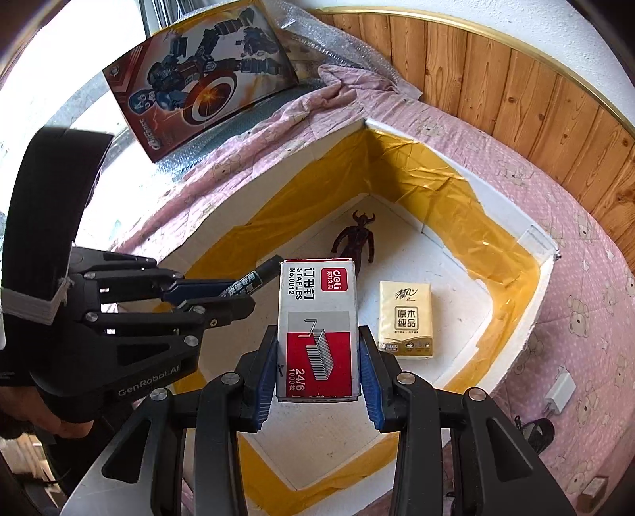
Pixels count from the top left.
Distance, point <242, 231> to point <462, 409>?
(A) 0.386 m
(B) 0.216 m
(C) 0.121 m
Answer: B
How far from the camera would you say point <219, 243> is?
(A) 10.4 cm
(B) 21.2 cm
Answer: B
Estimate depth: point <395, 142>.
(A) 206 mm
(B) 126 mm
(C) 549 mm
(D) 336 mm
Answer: A
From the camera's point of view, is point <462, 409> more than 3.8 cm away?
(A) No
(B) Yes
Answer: B
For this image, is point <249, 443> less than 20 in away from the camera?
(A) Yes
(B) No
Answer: A
